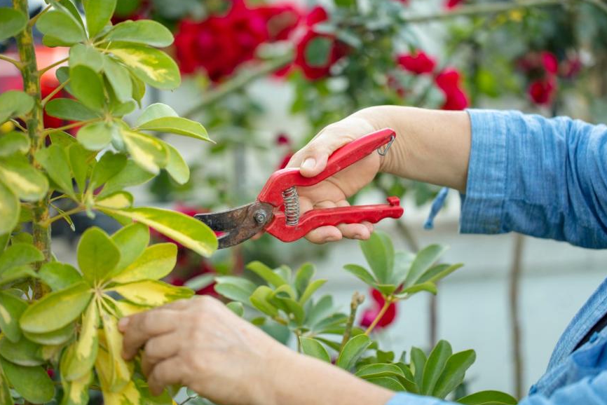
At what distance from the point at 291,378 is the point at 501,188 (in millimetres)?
443

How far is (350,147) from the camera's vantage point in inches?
31.3

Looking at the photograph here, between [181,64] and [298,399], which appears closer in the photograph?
[298,399]

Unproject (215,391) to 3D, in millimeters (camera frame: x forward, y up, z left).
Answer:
(547, -136, 63)

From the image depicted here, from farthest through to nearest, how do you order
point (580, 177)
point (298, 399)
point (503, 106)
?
point (503, 106), point (580, 177), point (298, 399)

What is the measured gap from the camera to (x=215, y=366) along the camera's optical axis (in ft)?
1.80

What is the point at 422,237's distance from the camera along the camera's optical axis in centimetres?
231

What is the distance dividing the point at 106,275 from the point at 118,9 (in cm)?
89

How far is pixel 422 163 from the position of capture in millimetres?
889

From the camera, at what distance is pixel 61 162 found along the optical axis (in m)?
0.57

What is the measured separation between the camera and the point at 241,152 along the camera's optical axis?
184cm

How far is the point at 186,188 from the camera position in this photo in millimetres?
1702

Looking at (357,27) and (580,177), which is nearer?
(580,177)

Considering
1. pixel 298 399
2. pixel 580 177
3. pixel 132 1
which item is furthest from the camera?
pixel 132 1

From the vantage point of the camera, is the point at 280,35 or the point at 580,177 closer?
the point at 580,177

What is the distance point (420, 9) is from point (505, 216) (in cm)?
174

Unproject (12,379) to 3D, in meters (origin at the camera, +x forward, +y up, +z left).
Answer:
(0.58, -0.13, 0.22)

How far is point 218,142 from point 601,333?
1228mm

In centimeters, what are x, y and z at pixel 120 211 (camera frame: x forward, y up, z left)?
(58, -1, 14)

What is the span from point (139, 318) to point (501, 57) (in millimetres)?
1414

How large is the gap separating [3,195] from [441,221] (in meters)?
1.87

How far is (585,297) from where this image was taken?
237 cm

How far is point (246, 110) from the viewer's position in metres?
1.77
